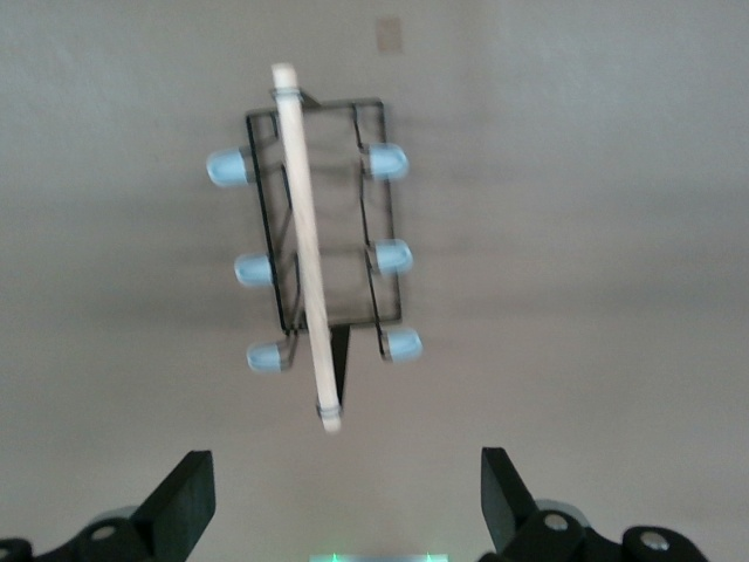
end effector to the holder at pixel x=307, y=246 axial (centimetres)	12.7
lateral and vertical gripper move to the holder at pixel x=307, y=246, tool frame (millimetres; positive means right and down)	[-34, -76]
